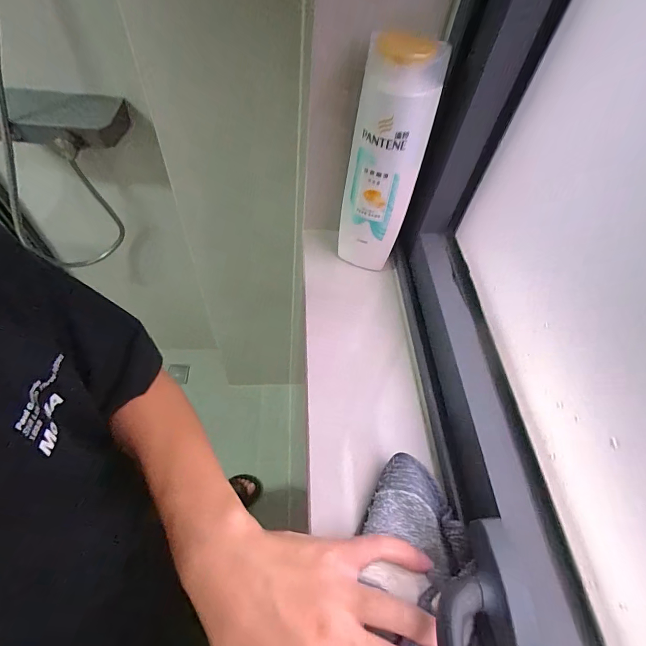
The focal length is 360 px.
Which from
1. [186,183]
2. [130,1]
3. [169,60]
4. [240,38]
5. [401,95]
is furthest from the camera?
[186,183]

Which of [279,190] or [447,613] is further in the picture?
[279,190]

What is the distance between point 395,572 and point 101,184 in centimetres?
107.6

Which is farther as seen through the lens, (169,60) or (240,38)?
(169,60)

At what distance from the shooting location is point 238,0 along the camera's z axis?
36.7 centimetres

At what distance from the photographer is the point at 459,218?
36.9 centimetres

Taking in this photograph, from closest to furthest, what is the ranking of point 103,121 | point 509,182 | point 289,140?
point 509,182 < point 289,140 < point 103,121

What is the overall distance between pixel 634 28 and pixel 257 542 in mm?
391

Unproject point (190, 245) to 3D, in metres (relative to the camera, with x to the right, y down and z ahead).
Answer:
(-0.428, -0.249, 1.155)

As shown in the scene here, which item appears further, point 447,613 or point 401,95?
point 401,95

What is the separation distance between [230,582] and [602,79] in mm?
404

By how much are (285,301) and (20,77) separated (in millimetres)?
852

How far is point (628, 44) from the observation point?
21.7cm

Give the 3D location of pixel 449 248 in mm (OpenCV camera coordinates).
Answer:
(128, -76, 361)

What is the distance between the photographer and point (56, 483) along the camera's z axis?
31.9 centimetres

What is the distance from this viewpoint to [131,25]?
0.543m

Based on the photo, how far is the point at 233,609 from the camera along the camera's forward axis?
21.3 cm

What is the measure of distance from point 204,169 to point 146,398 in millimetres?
757

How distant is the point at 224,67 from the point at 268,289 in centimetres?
78.1

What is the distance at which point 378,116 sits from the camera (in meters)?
0.284

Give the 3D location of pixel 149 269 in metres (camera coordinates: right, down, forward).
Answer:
(-0.582, -0.179, 1.197)

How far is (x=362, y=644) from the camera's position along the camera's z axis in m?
0.200

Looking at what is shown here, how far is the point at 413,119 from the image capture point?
0.275 meters
